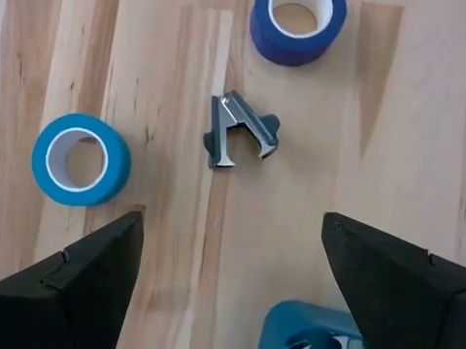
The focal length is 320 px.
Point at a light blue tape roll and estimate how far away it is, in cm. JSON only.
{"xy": [72, 127], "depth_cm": 20.9}
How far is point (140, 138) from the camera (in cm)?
23.3
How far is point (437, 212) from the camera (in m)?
0.227
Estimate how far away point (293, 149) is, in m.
0.231
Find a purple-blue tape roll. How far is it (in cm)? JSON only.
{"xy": [290, 49], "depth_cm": 21.1}
